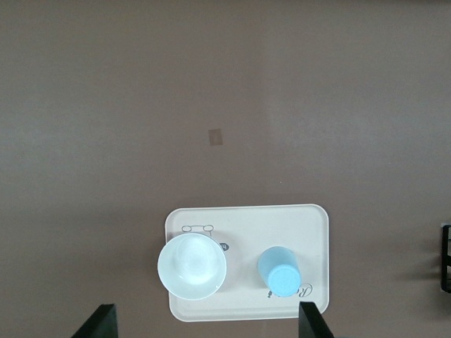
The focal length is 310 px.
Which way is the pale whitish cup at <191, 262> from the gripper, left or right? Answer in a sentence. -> Measured against the claw, the pale whitish cup at <191, 262> lies left.
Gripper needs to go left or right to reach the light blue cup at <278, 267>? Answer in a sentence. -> To grasp the light blue cup at <278, 267>, the jaws have to slide right.
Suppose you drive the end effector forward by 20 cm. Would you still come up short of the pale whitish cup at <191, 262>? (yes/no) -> Yes.
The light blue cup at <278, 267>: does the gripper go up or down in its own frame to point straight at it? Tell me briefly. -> You'd move down.
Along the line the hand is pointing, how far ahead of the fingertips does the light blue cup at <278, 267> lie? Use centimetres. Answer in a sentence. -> In the gripper's forward direction, the gap from the tips to the light blue cup at <278, 267> measures 33.6 cm.
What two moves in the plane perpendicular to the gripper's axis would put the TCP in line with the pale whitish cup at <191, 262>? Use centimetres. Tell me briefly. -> Shift 5.9 cm to the left and 10.3 cm down.
